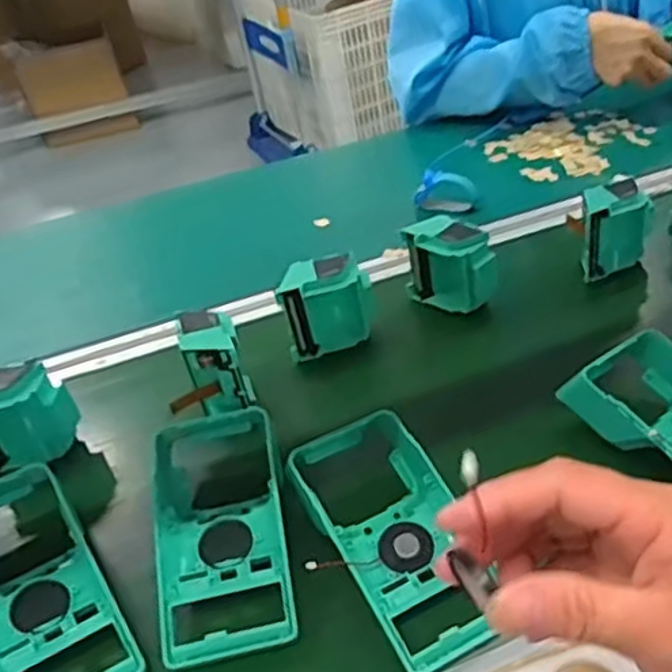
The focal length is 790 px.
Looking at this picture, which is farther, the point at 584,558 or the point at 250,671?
the point at 250,671

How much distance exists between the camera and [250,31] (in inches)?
110.62

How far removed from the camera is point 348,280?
0.683 meters

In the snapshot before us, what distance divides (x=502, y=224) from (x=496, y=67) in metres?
0.320

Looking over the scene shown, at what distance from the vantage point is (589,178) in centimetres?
90.5

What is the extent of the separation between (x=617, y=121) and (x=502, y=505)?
0.905 meters

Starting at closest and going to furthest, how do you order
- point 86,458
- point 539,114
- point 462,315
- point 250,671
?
1. point 250,671
2. point 86,458
3. point 462,315
4. point 539,114

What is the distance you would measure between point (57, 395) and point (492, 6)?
0.773 meters

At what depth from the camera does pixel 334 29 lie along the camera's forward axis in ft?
8.159

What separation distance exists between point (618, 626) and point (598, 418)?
0.334 m

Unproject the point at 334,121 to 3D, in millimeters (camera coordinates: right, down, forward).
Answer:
(16, -688, 2698)

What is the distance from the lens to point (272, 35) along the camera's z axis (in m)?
2.690

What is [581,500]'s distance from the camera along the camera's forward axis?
0.245 m

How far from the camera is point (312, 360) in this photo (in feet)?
2.345

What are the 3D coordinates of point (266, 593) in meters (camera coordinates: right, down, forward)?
(-0.043, 0.166, 0.502)

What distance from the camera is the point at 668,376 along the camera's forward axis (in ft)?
1.899

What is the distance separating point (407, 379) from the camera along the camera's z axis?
2.422ft

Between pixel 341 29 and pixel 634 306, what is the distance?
6.450 feet

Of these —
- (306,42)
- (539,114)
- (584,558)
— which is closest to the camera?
(584,558)

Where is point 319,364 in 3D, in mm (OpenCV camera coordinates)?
(-11, 28, 719)

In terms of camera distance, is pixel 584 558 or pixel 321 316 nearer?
pixel 584 558

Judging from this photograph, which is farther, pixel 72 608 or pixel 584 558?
pixel 72 608

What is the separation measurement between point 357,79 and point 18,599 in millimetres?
2293
